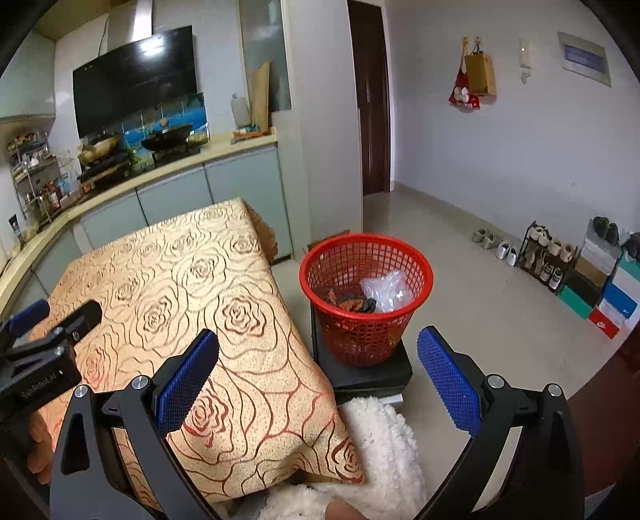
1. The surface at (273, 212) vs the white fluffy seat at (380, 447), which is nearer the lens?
Checking the surface at (273, 212) against the white fluffy seat at (380, 447), the one with less depth is the white fluffy seat at (380, 447).
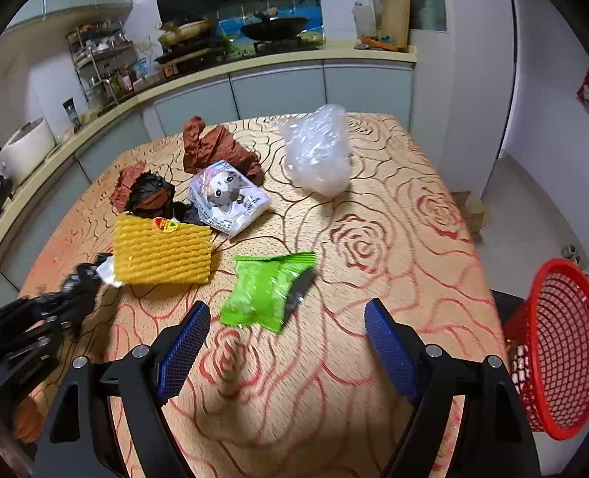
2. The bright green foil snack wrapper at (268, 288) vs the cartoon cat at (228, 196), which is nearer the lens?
Checking the bright green foil snack wrapper at (268, 288) against the cartoon cat at (228, 196), the one with less depth is the bright green foil snack wrapper.
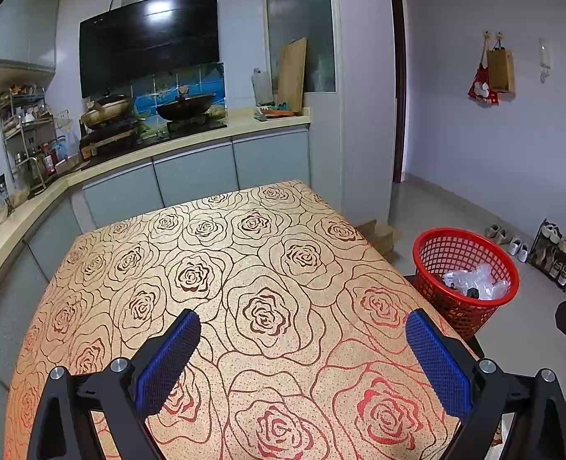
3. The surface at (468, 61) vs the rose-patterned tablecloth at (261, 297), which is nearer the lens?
Checking the surface at (468, 61) against the rose-patterned tablecloth at (261, 297), the one with less depth is the rose-patterned tablecloth at (261, 297).
